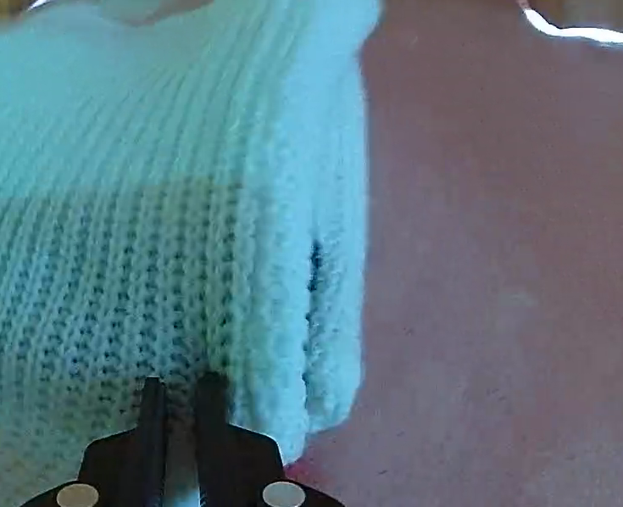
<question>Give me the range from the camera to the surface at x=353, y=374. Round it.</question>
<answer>It's 0.15 m away.</answer>
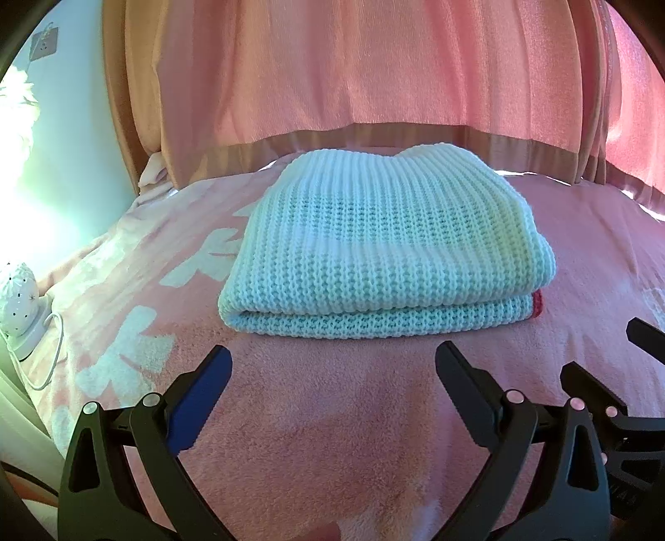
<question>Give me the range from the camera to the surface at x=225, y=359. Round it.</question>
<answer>It's 0.10 m away.</answer>
